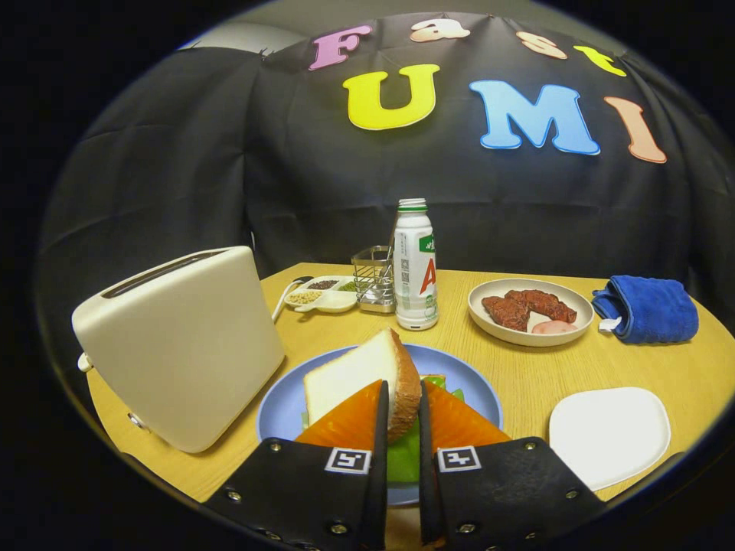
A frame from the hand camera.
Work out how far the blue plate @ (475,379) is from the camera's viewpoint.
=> 20.4 cm
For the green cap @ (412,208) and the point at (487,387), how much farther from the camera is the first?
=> 13.1 cm
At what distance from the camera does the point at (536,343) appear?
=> 25.3 cm
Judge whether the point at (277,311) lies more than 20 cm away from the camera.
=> Yes
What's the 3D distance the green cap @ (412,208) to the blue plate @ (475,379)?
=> 24.8 cm
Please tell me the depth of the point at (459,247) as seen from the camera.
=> 63.1 cm
